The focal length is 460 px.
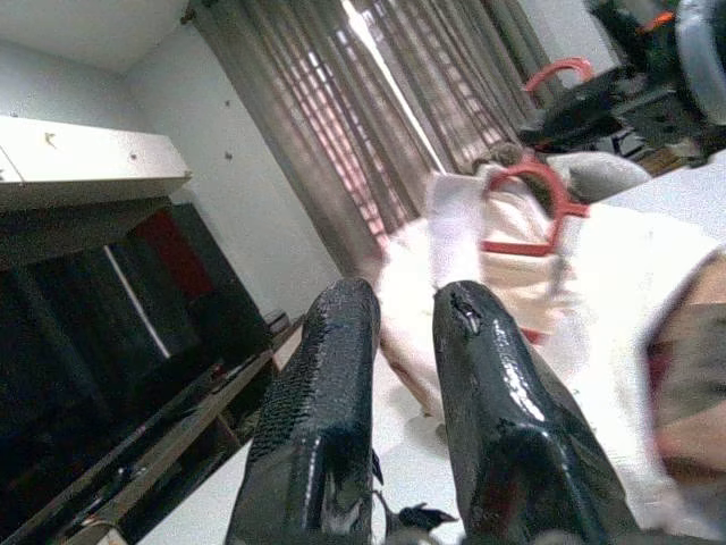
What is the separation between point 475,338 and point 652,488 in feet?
0.59

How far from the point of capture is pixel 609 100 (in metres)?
0.27

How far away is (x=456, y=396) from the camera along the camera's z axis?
75mm

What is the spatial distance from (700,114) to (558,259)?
0.338 feet

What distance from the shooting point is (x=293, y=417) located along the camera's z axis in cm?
6.1

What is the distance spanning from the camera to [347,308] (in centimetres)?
8.0

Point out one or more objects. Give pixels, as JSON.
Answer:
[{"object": "garment", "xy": [590, 284]}]

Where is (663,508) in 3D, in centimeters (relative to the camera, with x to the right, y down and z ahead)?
(12.4, 10.1, 19.2)

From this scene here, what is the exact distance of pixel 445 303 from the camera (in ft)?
0.28

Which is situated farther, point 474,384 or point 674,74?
point 674,74

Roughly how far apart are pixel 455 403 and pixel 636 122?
0.25 m

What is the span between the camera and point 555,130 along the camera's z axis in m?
0.31

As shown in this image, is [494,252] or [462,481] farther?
[494,252]

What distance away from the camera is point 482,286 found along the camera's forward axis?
0.283ft

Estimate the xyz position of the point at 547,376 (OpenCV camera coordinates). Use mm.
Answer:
(26, 16, 66)

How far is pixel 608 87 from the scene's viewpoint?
266 millimetres

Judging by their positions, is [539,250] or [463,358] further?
[539,250]

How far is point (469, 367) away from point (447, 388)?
0.041 ft
